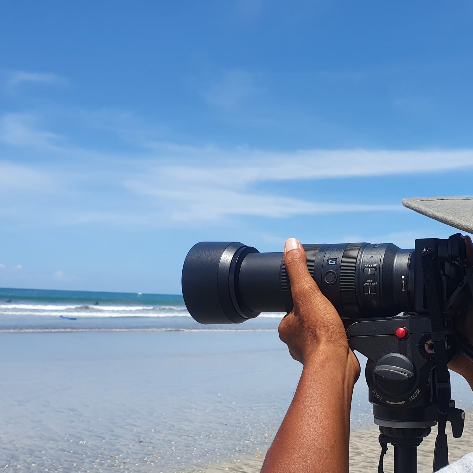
Which is closer to where the photo was taken from, the focus ring near <349, 280> or the spot at pixel <298, 443>? Reply in plain English. -> the spot at pixel <298, 443>
Figure out whether the monopod shaft near <404, 468> or the spot at pixel <327, 425> is nearer the camera. Reply in plain English. -> Closer: the spot at pixel <327, 425>
Tell me how far it is between the telephoto lens near <269, 286> and the focus ring near <349, 280>. Reply in plain English. -> My estimate is 11.1 cm.
Tell me the distance from the camera to the telephoto lens near <269, 286>. Reply in plain English. -> The camera is 104.6 cm from the telephoto lens near <269, 286>.
Give me the range from the camera to the spot at pixel <204, 295>. Reply in plain English. -> About 105.8 cm.
From the camera, how far is the spot at pixel <315, 441>? Reply in plain English. -> Around 69.8 cm.
